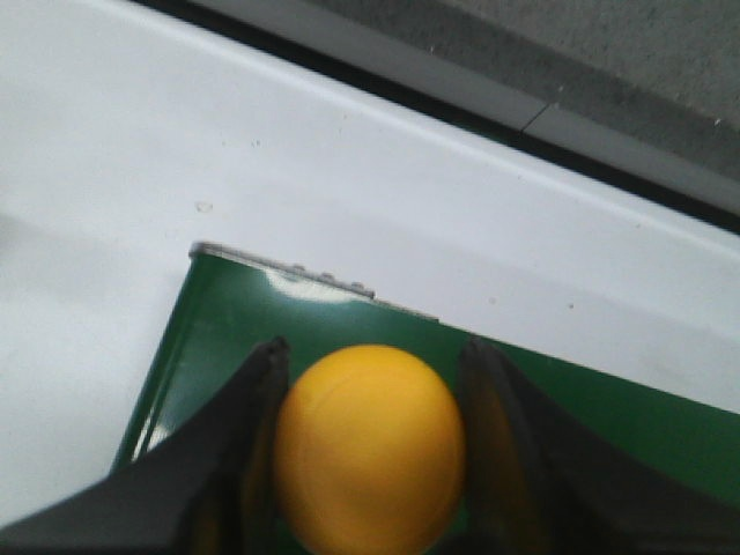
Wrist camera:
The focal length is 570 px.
What's the z-distance of the surface at [411, 37] from the camera in centimetres?
Answer:
~32.5 cm.
Estimate the distance from the camera to the surface at [700, 396]. (Unit: centimetres)
Answer:
~36.9 cm.
I want to know how far the surface at [700, 396] is from the surface at [338, 437]. (Unit: centimetres)
Answer:
~35.2 cm.
Which of these is closer to the viewer: the surface at [445, 296] or the surface at [454, 456]?
Answer:
The surface at [454, 456].
